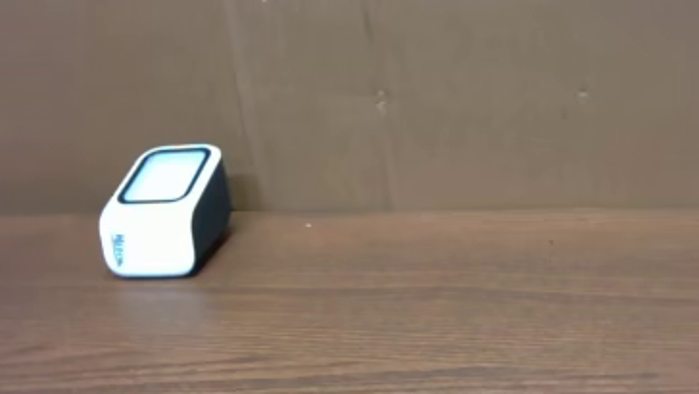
Hey, which is nearer the camera, the spot at pixel (x=638, y=279) or the spot at pixel (x=569, y=191)?
A. the spot at pixel (x=569, y=191)
B. the spot at pixel (x=638, y=279)
B. the spot at pixel (x=638, y=279)
Hey, which is nearer the camera, the spot at pixel (x=77, y=250) or the spot at pixel (x=237, y=270)?
A. the spot at pixel (x=237, y=270)
B. the spot at pixel (x=77, y=250)
A. the spot at pixel (x=237, y=270)
How far from the camera would you say the spot at pixel (x=381, y=68) is?
A. 0.311 m
B. 0.158 m
C. 0.612 m
C. 0.612 m
